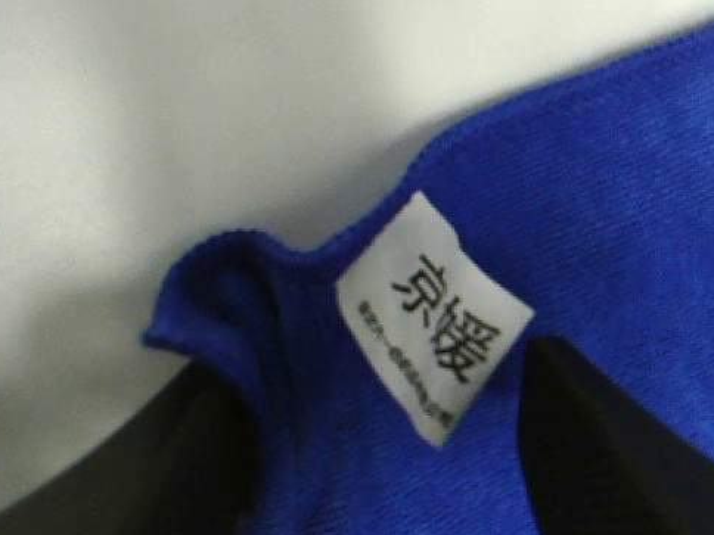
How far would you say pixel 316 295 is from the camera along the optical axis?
114mm

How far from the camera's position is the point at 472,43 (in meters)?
0.124

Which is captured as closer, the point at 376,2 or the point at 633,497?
the point at 633,497

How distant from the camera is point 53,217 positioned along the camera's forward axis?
11.5cm

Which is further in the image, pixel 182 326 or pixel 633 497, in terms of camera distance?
pixel 182 326

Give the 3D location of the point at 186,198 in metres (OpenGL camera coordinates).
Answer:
(-0.028, 0.011, -0.119)

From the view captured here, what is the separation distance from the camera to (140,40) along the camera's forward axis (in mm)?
112

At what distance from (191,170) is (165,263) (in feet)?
0.051

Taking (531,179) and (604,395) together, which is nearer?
(604,395)

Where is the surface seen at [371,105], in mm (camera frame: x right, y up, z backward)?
(2, 28, -122)

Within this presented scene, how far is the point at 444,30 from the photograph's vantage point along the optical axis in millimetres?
122

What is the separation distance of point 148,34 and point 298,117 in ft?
0.087

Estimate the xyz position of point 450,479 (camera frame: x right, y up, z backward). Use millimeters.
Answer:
(16, -36, -126)

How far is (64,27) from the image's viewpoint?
0.358 feet

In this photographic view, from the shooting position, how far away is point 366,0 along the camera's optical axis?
11.8cm

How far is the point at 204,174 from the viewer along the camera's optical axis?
11.8cm

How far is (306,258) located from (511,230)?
0.035 metres

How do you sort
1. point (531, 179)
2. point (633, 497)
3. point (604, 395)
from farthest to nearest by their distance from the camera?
point (531, 179) > point (604, 395) > point (633, 497)

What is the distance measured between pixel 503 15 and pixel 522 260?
43 millimetres

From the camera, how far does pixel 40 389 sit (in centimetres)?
12.0

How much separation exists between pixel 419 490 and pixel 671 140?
75 millimetres

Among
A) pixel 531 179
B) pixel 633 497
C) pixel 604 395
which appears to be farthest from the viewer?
pixel 531 179

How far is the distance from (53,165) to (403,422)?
68 millimetres
